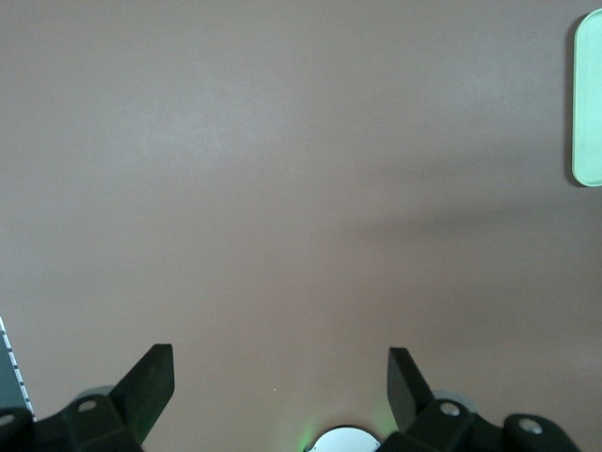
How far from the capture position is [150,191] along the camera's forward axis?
2.107 feet

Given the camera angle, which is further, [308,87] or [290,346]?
[290,346]

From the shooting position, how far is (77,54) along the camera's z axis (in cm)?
59.8

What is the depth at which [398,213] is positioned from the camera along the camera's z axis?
0.63 meters

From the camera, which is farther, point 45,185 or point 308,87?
point 45,185

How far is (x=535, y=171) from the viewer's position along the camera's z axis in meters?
0.60

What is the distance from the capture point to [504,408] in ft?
2.30

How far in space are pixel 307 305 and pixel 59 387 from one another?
21.38 inches

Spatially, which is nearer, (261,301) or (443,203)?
(443,203)

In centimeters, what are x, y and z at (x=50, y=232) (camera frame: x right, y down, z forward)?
(-46.9, 0.4, 66.7)

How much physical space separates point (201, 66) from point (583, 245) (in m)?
0.72

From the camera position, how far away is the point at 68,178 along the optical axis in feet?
2.11

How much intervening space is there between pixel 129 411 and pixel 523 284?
27.41 inches

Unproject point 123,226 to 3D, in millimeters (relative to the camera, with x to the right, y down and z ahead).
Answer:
(-327, -6, 659)

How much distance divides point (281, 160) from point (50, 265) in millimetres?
482

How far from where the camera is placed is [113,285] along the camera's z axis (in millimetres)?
686

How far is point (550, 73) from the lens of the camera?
1.872 feet

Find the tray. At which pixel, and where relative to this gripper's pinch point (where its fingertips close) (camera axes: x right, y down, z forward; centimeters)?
(587, 104), offset (46.1, -26.2, 41.1)
